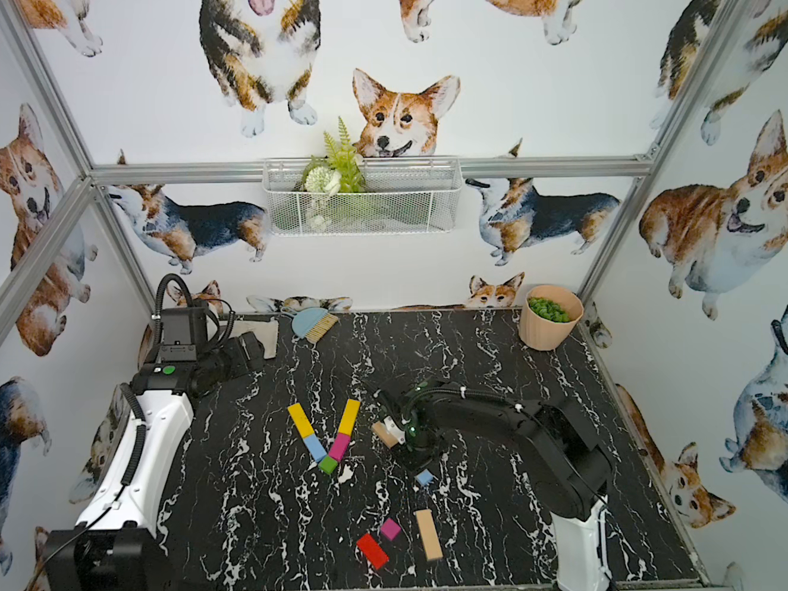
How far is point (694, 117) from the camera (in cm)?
85.0
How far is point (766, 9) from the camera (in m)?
0.713
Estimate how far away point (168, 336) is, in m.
0.621
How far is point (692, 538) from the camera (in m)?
0.897
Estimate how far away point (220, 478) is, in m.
0.935
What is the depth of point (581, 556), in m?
0.597
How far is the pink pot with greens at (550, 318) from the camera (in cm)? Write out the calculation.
Physical span ≈ 17.3 cm
Opposite edges: (542, 352), (558, 285)
Span in the image = sqrt((558 - 542)^2 + (352 - 285)^2) = 69 px
Focal length ≈ 440 px
Depth = focal length * physical span / span in the image = 440 * 17.3 / 69 = 110.3 cm
